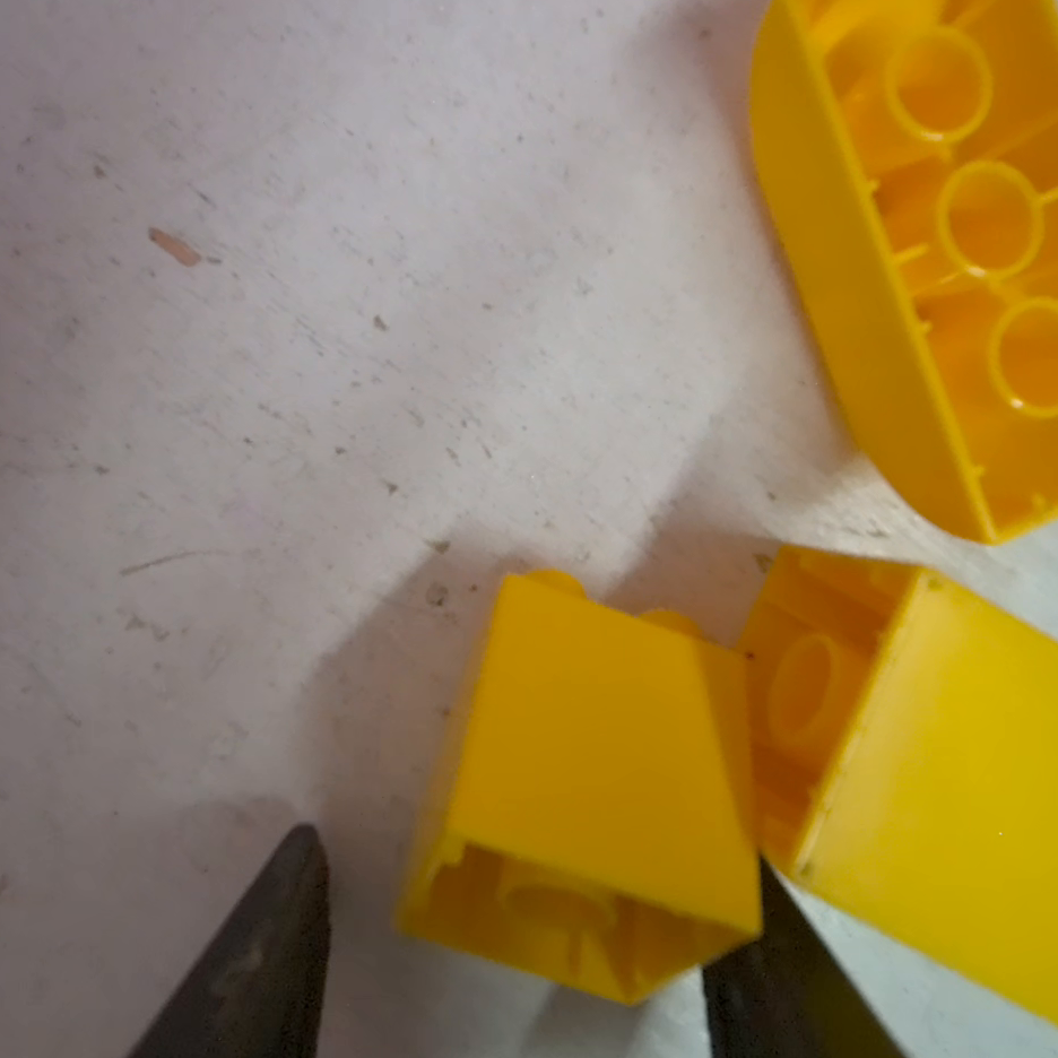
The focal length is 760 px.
(1) From the camera's spot, on which side of the square yellow brick at x=999, y=800 should I tell someone to look for the sloped yellow brick at x=589, y=765, right or left? Answer in JSON.
Solution: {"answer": "left"}
(2) Would a robot be mistaken if it reported that the square yellow brick at x=999, y=800 appears right of the sloped yellow brick at x=589, y=765 in the camera image? Answer in JSON.
Solution: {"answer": "no"}
